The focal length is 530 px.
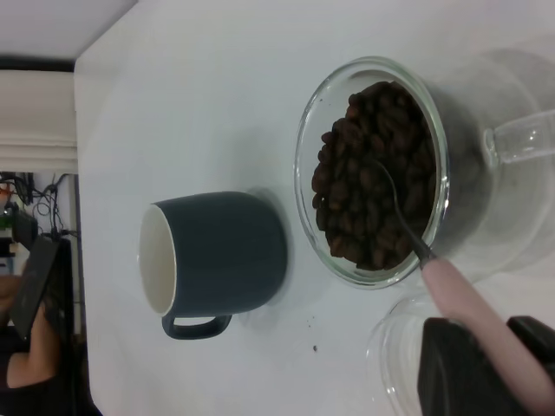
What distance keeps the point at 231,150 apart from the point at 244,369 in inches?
7.51

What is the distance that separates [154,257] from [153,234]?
0.017 m

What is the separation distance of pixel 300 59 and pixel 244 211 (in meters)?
0.114

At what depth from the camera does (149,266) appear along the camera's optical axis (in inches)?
15.28

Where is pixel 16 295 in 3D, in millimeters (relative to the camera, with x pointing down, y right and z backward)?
(248, -763, -1587)

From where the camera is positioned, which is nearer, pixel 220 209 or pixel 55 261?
pixel 220 209

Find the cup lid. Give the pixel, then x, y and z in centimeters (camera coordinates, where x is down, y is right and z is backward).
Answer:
[395, 354], at (8.1, 7.0, -30.3)

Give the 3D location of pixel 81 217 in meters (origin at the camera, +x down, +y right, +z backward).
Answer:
(0.007, -0.336, -0.933)

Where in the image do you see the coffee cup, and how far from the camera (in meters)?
[372, 173], 0.211 meters

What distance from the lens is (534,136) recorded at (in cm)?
16.7

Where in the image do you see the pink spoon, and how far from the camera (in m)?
(469, 298), 0.122 m

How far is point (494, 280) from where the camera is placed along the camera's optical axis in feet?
0.812

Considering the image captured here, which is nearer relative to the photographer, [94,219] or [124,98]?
[124,98]

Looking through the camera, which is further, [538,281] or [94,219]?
[94,219]

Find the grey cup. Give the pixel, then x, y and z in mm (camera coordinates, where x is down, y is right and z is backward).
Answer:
(217, 252), at (27, -37, -353)

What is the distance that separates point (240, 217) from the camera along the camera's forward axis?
37.4cm

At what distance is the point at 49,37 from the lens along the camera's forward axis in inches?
31.76

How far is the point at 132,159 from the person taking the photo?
68.5cm

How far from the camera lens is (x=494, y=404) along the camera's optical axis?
8.8 centimetres

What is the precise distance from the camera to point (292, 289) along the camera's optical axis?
15.30 inches
